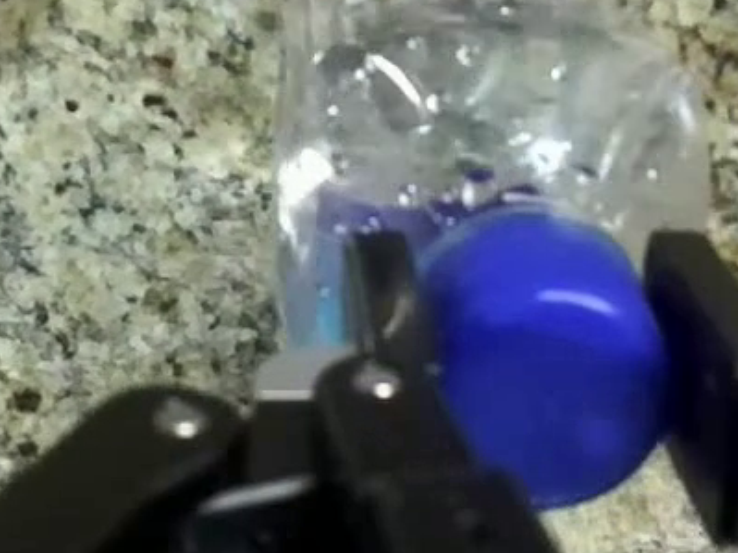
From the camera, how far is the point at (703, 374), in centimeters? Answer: 15.0 cm
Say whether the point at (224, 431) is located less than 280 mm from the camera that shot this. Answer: yes
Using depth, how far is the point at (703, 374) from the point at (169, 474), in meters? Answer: 0.064 m
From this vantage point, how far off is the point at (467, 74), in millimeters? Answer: 186 mm
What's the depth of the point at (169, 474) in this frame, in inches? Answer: 4.5 in
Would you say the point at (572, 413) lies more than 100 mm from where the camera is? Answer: yes
